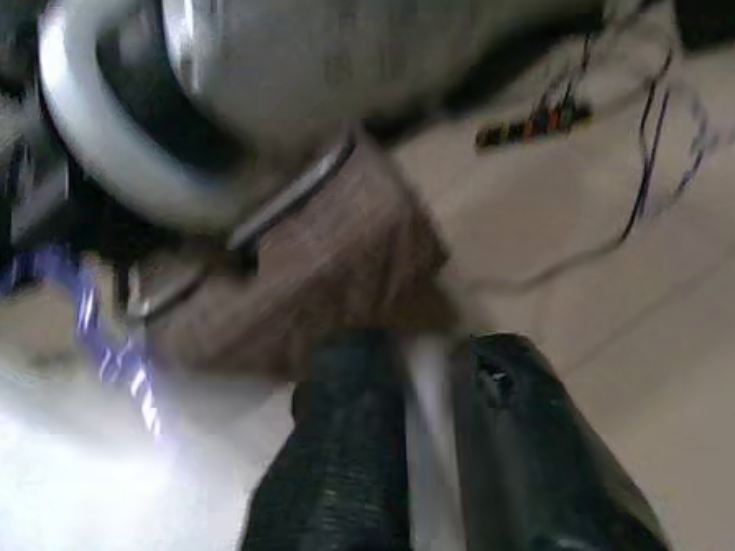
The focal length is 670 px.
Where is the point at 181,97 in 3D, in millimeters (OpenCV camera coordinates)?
(-42, -40, 151)

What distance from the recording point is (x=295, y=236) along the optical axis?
33.66 inches

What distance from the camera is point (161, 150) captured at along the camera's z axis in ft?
0.515

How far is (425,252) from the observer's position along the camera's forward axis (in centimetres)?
84.9

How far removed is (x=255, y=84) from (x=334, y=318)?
2.318 feet

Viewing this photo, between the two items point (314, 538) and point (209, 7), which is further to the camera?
point (209, 7)

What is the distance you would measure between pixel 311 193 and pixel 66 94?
736mm

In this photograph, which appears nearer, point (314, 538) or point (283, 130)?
point (314, 538)

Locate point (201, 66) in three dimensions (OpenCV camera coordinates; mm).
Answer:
(-34, -43, 138)

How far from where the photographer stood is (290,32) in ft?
0.435

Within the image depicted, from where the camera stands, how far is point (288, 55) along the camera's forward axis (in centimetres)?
13.7

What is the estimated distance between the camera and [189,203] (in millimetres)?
163

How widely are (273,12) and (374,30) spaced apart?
0.064 ft

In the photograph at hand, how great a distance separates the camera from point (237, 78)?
140mm

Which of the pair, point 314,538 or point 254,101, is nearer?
point 314,538

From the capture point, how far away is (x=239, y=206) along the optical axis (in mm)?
171

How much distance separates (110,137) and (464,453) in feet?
0.387

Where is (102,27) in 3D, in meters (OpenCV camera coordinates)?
(-0.061, -0.057, 0.156)

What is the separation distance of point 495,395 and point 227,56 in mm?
94

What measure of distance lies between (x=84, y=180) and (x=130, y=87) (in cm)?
2.6

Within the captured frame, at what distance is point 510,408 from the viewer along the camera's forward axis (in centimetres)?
7.2
